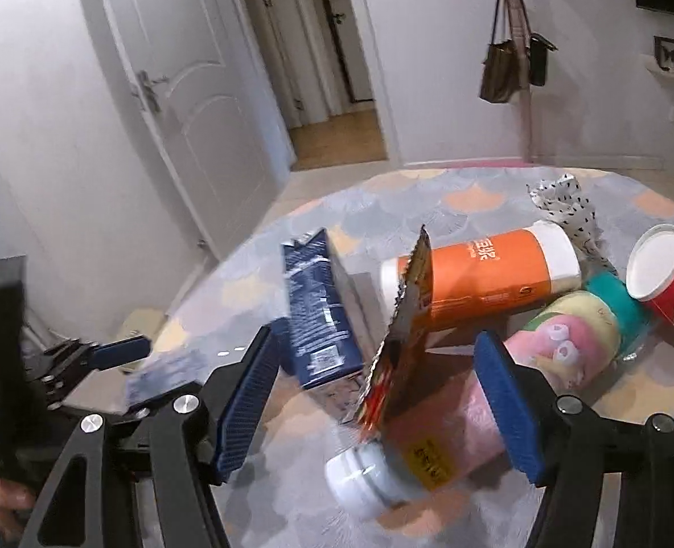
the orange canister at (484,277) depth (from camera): 0.186 m
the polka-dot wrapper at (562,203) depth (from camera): 0.185 m
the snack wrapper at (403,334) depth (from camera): 0.134 m
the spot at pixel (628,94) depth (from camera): 1.101 m
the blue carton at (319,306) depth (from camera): 0.204 m
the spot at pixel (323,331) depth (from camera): 0.191 m
